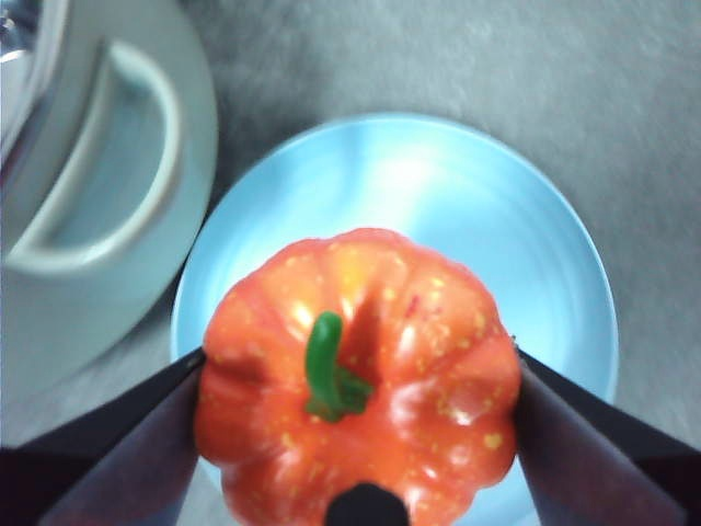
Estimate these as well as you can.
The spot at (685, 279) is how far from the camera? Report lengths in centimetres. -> 24.4
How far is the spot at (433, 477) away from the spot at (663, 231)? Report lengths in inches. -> 8.4
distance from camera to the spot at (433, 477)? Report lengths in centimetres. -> 9.6
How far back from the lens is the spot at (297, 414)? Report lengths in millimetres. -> 97
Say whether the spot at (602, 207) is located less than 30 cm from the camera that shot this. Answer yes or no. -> yes
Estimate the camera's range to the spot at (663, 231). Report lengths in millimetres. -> 248
